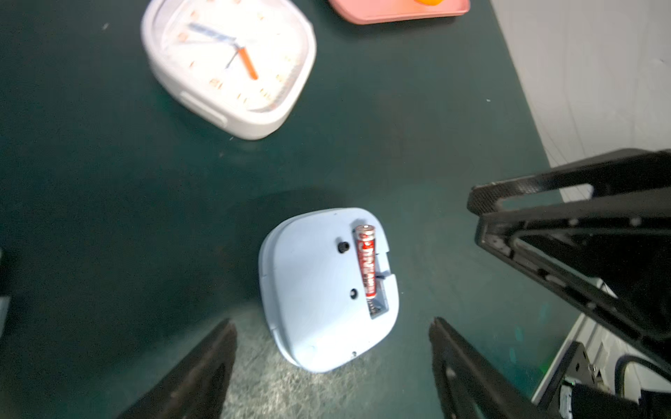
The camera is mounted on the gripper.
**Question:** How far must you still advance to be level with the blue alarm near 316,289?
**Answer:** 3.9 cm.

